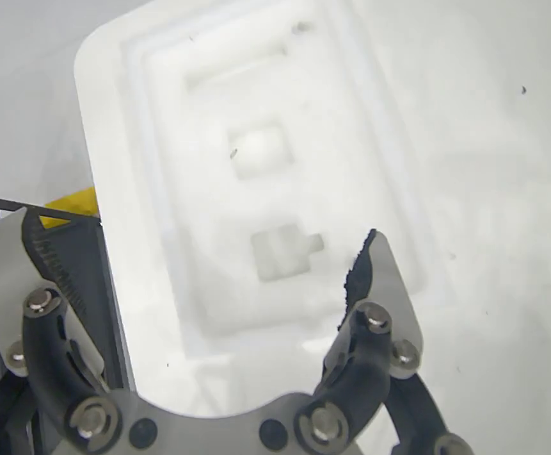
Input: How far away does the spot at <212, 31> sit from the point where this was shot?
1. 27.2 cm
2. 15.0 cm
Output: 1. 27.2 cm
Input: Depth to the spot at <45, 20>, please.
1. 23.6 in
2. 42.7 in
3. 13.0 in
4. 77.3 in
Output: 2. 42.7 in
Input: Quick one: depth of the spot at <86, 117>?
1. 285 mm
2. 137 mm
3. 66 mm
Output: 1. 285 mm
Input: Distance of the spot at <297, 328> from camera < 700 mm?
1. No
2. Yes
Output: 2. Yes
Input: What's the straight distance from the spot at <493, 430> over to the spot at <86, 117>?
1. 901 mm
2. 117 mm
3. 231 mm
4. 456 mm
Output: 4. 456 mm
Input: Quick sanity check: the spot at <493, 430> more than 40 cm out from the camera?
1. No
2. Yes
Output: 1. No
